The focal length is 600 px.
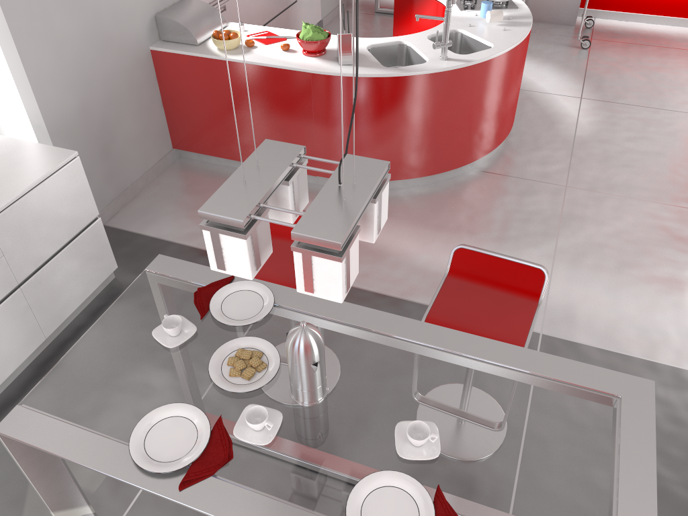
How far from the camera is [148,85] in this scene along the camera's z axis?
4.16 meters

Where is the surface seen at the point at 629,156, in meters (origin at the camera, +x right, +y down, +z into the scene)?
(2.19, -0.78, 4.57)

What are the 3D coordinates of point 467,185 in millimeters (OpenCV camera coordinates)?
(890, -521, 4300)

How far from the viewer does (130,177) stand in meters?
4.20

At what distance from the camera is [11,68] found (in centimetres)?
320

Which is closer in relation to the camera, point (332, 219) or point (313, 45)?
point (332, 219)

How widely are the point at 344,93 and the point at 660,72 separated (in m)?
3.68

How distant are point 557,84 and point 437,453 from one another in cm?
485

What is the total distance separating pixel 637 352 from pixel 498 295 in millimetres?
1210

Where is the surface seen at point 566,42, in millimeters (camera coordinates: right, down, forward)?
(2366, -2287, 6329)

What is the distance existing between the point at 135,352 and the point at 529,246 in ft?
8.77

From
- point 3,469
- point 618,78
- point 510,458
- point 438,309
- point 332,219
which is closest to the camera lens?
point 332,219

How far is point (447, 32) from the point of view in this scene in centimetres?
371

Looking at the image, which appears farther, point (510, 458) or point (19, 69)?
point (19, 69)

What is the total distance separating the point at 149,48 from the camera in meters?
4.08

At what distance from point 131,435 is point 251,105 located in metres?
2.90

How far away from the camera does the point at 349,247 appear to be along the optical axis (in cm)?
113

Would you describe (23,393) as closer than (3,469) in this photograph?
No

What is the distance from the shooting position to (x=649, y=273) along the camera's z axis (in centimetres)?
356

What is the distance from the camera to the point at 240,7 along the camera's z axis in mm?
5062

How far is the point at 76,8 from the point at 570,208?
3332 mm

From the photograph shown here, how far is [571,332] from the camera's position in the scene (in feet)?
10.5

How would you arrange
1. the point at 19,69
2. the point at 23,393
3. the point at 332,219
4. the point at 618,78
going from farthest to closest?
the point at 618,78 → the point at 19,69 → the point at 23,393 → the point at 332,219
